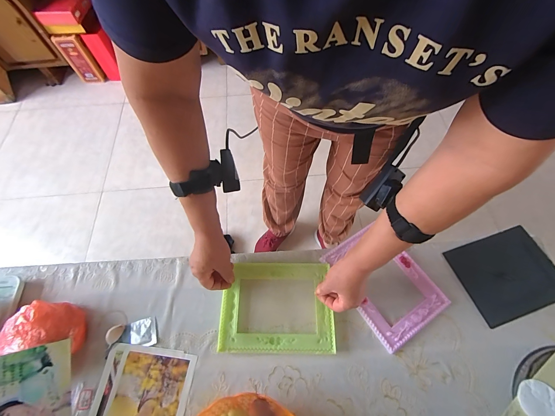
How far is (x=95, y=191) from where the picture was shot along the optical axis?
1.214 meters

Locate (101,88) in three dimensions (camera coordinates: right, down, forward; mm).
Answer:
(-1012, -690, 1486)

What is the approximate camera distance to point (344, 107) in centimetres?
24.7

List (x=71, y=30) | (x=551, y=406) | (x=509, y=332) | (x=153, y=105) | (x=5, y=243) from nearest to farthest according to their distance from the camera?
1. (x=153, y=105)
2. (x=551, y=406)
3. (x=509, y=332)
4. (x=5, y=243)
5. (x=71, y=30)

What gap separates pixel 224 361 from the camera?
1.514 ft

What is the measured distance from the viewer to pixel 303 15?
173 mm

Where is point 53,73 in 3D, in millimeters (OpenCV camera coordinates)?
(-1257, -756, 1444)

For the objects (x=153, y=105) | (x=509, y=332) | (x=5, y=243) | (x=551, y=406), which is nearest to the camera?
(x=153, y=105)

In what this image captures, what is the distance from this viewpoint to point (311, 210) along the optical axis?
3.813 feet

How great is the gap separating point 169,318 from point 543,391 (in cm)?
62.6

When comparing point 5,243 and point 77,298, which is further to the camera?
point 5,243

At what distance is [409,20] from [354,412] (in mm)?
531

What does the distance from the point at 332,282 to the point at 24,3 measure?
1809 millimetres

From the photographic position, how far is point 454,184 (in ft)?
0.919

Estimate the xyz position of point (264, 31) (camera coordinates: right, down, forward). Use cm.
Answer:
(-1.0, -13.5, 19.6)

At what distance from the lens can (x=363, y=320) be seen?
1.594 ft

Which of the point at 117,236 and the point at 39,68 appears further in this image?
the point at 39,68

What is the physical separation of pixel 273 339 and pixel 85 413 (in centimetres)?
33.2

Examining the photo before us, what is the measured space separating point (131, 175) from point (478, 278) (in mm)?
1364

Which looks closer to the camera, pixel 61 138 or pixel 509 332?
pixel 509 332

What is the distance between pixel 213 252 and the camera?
1.405 feet

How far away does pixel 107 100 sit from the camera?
1453 mm

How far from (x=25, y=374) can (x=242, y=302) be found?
35.2 cm
